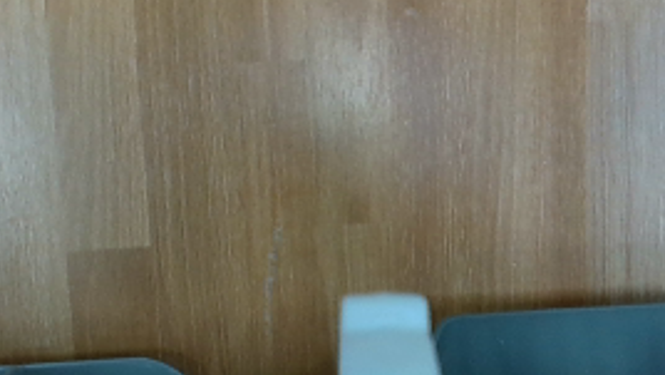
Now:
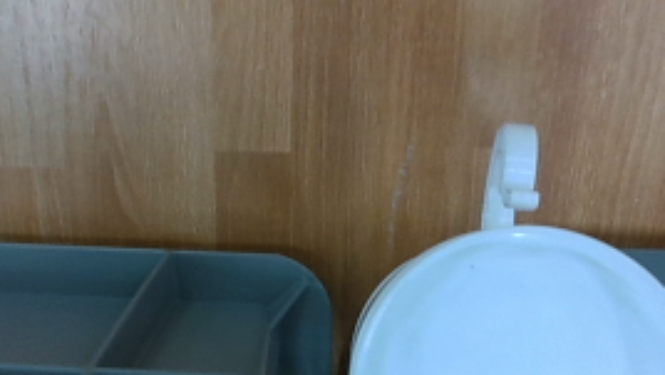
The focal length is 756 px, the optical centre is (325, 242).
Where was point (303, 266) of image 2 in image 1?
[172, 369]
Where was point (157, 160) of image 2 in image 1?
[3, 268]
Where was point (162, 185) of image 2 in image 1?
[10, 295]
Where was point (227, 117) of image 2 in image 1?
[77, 215]
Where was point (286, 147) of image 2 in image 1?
[145, 241]
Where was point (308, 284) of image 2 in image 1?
out of view
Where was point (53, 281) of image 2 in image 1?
out of view
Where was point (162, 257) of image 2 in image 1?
[3, 374]
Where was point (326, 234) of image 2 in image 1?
[197, 333]
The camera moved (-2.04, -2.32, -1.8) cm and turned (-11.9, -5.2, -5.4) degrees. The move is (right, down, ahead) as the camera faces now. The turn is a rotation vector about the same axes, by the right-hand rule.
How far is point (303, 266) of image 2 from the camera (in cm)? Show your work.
Same point in image 1: (172, 369)
Lens distortion: small
Corrected for the turn = (172, 369) rotated by (11.9, 5.2, 5.4) degrees = (240, 199)
Disparity in y = 199 - 266 = -67 px
Pixels from centre = 199 - 242 = -43 px
Depth = (focal length * move down - pixels from centre * move ahead) / disparity = (756 * (-2.32) - (-43) * (-1.8)) / (-67) = (-1753.92 - 77.4) / (-67) = -1831.32 / (-67) = 27.3 cm
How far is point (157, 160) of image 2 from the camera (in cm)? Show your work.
Same point in image 1: (3, 268)
Lens distortion: small
Corrected for the turn = (3, 268) rotated by (11.9, 5.2, 5.4) degrees = (83, 85)
Disparity in y = 85 - 160 = -75 px
Pixels from centre = 85 - 242 = -157 px
Depth = (focal length * move down - pixels from centre * move ahead) / disparity = (756 * (-2.32) - (-157) * (-1.8)) / (-75) = (-1753.92 - 282.6) / (-75) = -2036.52 / (-75) = 27.2 cm
